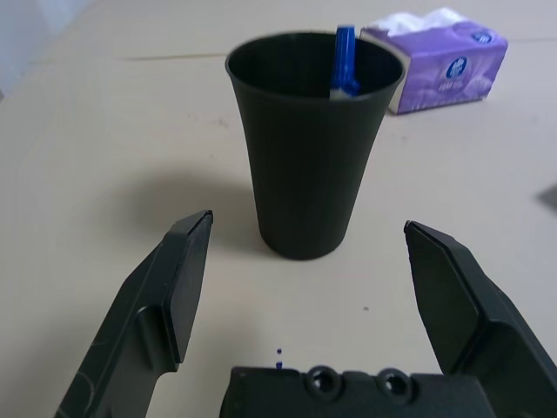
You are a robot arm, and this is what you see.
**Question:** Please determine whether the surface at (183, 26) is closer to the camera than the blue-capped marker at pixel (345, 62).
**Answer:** Nope.

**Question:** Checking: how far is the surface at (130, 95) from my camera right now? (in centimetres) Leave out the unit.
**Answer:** 38.3

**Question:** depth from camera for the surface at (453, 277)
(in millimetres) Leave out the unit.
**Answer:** 89

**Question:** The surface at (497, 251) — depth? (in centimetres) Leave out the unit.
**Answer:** 23.2

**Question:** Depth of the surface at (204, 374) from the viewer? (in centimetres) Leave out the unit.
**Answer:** 17.7

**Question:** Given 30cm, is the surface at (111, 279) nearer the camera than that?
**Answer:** Yep.

